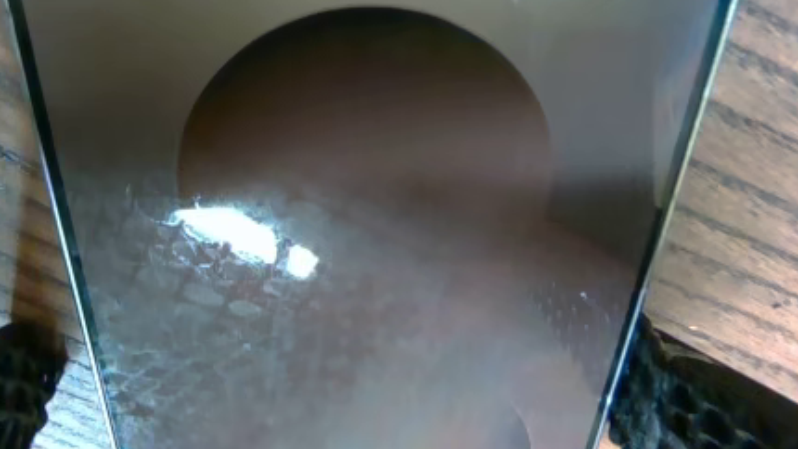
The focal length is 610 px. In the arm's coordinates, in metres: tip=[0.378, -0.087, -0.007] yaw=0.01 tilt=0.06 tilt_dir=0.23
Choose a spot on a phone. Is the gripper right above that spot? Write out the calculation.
Phone: at (372, 8)
Spot straight below the gripper: (327, 353)
Error right in the picture ≈ 0.005 m
Error up in the picture ≈ 0.054 m
Picture right, in the arm's axes = (cos(yaw), sin(yaw)) = (cos(0.01), sin(0.01)) = (1.000, 0.010)
Picture up, in the arm's axes = (-sin(yaw), cos(yaw)) = (-0.010, 1.000)
Move = error right × picture right + error up × picture up = 0.005 × (1.000, 0.010) + 0.054 × (-0.010, 1.000) = (0.004, 0.054) m
Target = tip + move = (0.378, -0.087) + (0.004, 0.054) = (0.382, -0.033) m
Distance to move = √(0.004² + 0.054²) = 0.054 m
Lined up (within 0.02 m)? 0.054 ≥ 0.02, so no
